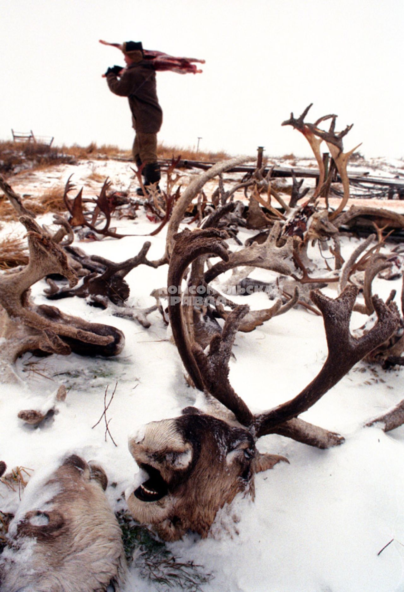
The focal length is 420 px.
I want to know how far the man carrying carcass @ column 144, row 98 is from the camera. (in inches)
It's about 183.9 inches away.
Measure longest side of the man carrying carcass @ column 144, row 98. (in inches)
I'd put the man carrying carcass @ column 144, row 98 at 67.7 inches.
